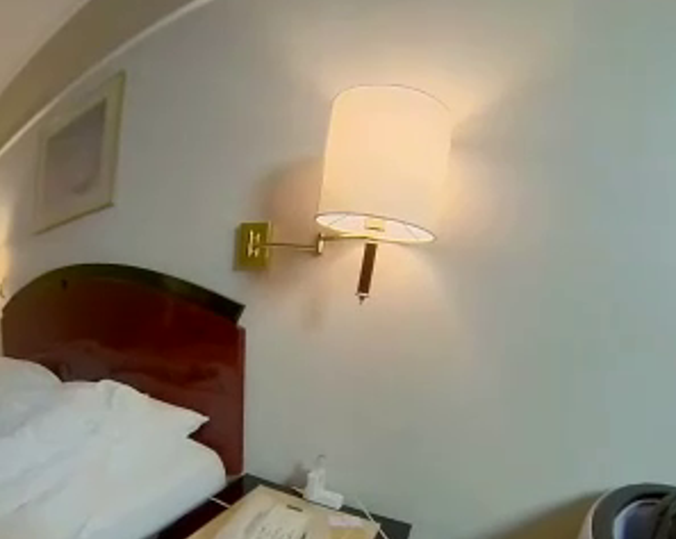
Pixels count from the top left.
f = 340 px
1. Camera-to-point (561,442) range (cm)? Just the number.
66.9
2. Estimate depth: point (180,521). Answer in cm. Just the number.
59.1
3. Point (180,521) is how far from point (333,460) (cm)? Just the number.
43.0
4. Depth estimate for point (426,158), please. Answer in cm. Just the number.
66.2
